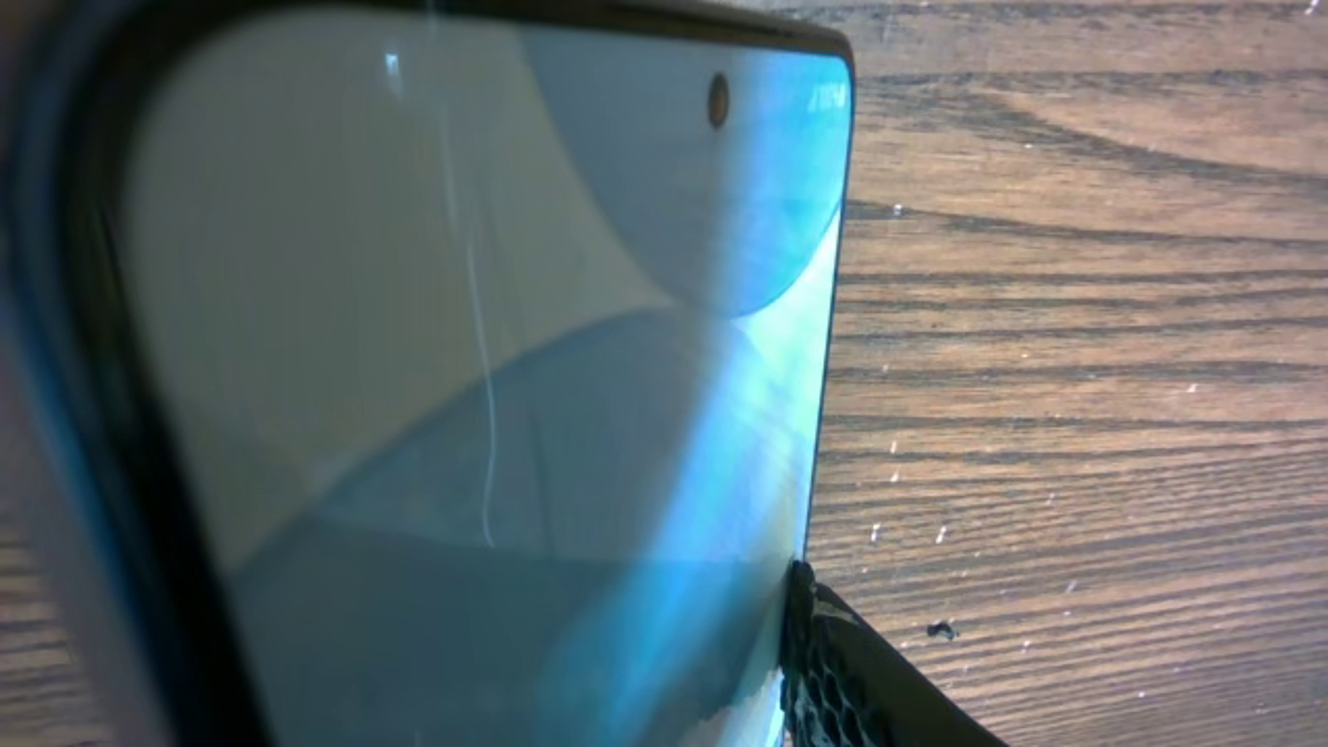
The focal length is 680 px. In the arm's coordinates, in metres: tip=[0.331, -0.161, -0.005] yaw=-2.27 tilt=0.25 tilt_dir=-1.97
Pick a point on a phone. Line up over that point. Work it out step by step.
Phone: at (426, 235)
Where the gripper would land: (658, 614)
Offset right in the image ≈ -0.025 m
Offset up in the image ≈ 0.053 m
Image right, in the arm's axes = (cos(yaw), sin(yaw)) = (cos(-2.27), sin(-2.27)) = (-0.644, -0.765)
Image up, in the arm's axes = (-sin(yaw), cos(yaw)) = (0.765, -0.644)
Move = offset right · image right + offset up · image up = -0.025 · (-0.644, -0.765) + 0.053 · (0.765, -0.644) = (0.057, -0.015) m
Target = tip + move = (0.331, -0.161) + (0.057, -0.015) = (0.388, -0.176) m
Length of the move = √(0.057² + (-0.015)²) = 0.059 m
Lined up before moving (within 0.02 m)? 0.059 ≥ 0.02, so no
